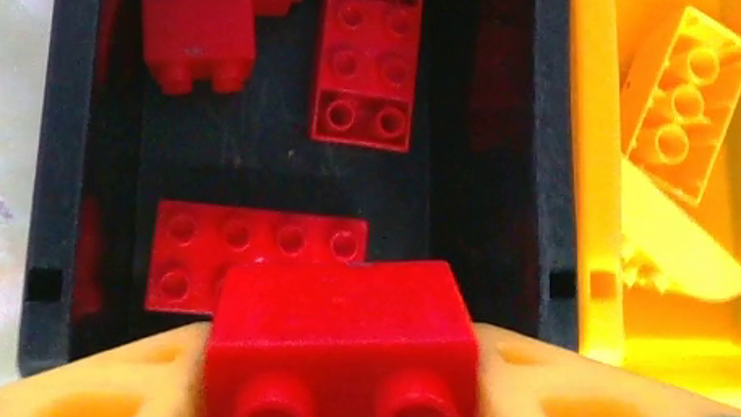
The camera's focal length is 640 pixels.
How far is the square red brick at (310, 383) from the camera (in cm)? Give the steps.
Real size ≈ 3.2 cm
Endpoints: (203, 383), (477, 383)
Size in pixels = 477 - 203 = 274 px
Distance from the camera = focal length * real size / size in pixels = 640 * 3.2 / 274 = 7.5 cm
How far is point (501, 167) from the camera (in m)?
0.17
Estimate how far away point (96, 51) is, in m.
0.14
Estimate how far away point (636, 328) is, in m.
0.23
